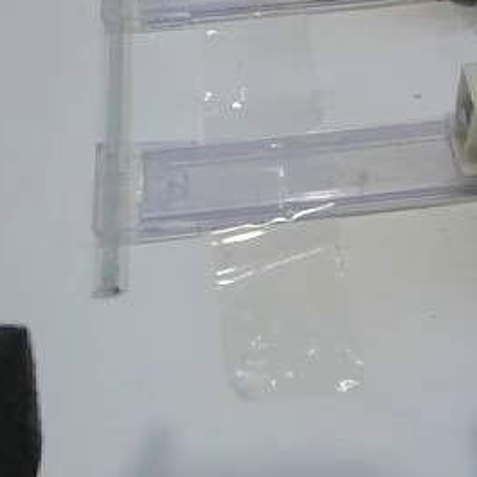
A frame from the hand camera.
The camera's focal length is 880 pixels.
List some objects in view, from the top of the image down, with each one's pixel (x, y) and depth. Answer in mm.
clear tape: [261, 76], 355 mm
clear tape: [287, 310], 299 mm

